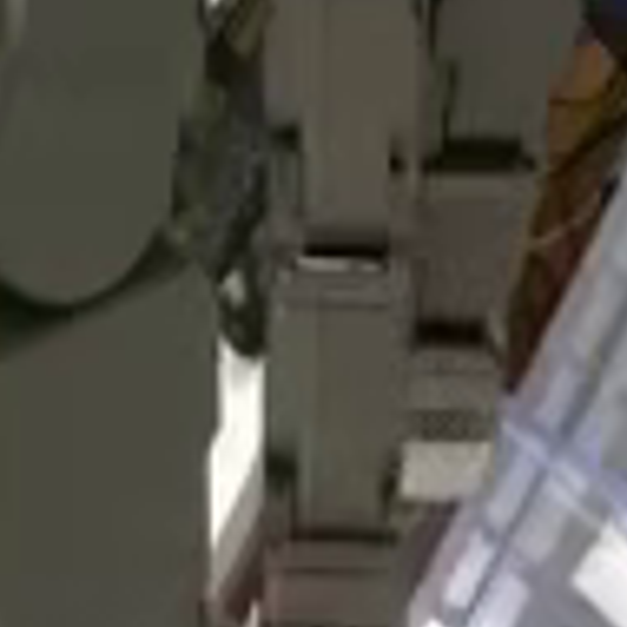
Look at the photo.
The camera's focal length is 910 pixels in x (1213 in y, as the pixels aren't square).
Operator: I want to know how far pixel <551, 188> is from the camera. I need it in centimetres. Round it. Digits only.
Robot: 155
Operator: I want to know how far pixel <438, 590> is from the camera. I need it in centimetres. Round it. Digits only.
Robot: 26
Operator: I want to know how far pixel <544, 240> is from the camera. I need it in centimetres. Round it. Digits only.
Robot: 149
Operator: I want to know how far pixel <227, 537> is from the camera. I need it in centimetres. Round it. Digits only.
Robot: 56
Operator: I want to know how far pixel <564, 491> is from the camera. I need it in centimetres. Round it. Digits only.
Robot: 24
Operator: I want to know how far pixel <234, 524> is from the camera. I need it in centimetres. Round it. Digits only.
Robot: 56
